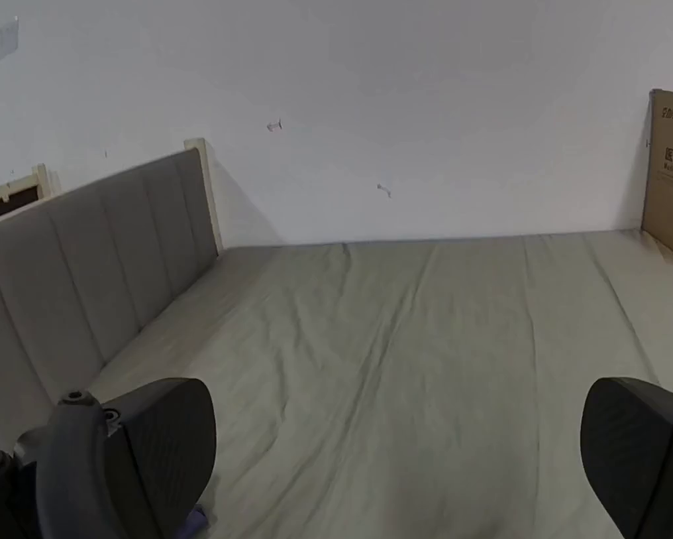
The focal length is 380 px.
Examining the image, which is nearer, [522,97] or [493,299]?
[493,299]

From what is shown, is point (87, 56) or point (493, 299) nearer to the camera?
point (493, 299)

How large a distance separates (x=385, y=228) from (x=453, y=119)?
40.2 centimetres

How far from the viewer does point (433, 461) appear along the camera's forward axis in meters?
0.46

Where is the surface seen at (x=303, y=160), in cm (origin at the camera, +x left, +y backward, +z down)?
(10.9, -113.7, -33.3)

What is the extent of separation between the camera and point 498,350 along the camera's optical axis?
639 mm

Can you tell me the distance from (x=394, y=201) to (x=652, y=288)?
783mm

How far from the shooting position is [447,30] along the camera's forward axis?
0.89 m

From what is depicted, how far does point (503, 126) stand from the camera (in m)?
0.99

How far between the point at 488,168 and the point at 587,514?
96.6 cm

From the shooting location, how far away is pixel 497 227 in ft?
3.68

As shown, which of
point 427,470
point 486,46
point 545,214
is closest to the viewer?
point 427,470

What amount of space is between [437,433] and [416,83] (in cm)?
91.3

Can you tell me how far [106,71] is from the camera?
1.10 metres

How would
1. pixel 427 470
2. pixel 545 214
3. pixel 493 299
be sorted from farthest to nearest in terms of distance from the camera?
1. pixel 545 214
2. pixel 493 299
3. pixel 427 470

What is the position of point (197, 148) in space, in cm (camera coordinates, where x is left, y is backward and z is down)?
(45.8, -112.7, -37.2)

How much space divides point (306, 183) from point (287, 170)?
76 millimetres

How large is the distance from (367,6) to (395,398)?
1.01 m

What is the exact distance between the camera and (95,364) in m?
0.69

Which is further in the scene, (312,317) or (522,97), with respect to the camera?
(522,97)

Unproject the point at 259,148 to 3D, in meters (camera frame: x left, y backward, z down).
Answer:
(0.252, -1.142, -0.375)

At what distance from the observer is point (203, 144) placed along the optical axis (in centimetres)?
115.4

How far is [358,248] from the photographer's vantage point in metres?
1.15
